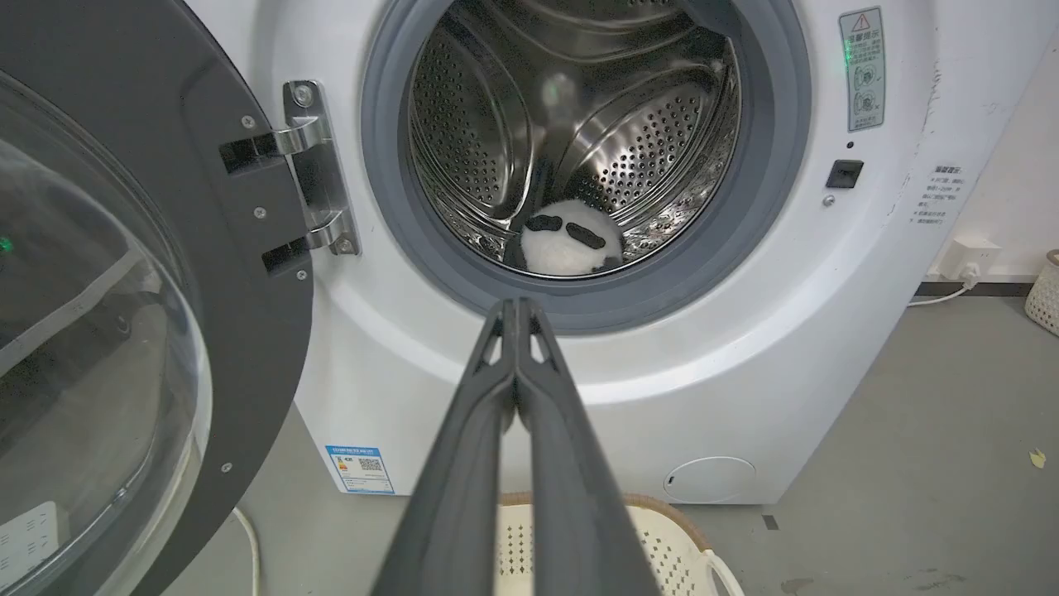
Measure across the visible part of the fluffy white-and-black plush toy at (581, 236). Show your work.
True span ≈ 13.9 cm
Edges: (518, 245), (620, 231)
Span in the image = sqrt((620 - 518)^2 + (245 - 231)^2) = 103 px
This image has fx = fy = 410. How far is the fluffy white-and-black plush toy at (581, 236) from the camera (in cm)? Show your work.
Distance from the camera = focal length * true span / span in the image = 410 * 13.9 / 103 = 55.3 cm
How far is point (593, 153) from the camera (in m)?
0.674
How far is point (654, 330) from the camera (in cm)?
40.2
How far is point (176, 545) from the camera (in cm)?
27.5
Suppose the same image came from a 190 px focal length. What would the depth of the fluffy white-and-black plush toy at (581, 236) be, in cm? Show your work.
Distance from the camera = focal length * true span / span in the image = 190 * 13.9 / 103 = 25.6 cm
